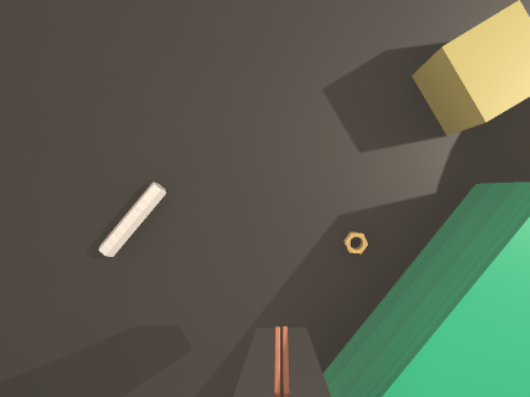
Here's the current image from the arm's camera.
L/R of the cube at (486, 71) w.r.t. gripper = right
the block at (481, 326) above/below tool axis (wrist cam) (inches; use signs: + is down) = -0.6
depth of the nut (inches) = 6.7
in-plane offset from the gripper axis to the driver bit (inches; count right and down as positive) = -2.8, -1.1
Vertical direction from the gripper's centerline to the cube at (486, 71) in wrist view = up
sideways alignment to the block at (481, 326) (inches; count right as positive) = 2.7
